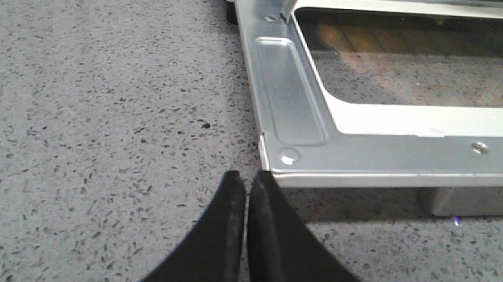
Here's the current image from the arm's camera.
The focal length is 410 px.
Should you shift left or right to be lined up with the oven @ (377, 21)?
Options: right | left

right

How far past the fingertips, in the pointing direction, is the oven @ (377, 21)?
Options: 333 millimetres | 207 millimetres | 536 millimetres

207 millimetres

